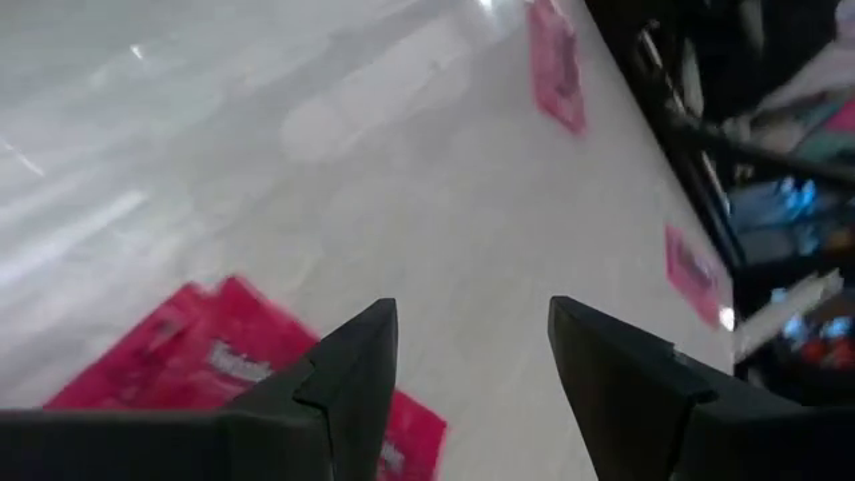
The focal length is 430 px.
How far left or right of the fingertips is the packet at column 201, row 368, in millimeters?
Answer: The off-center distance of the packet at column 201, row 368 from the gripper centerline is 74 millimeters to the left.
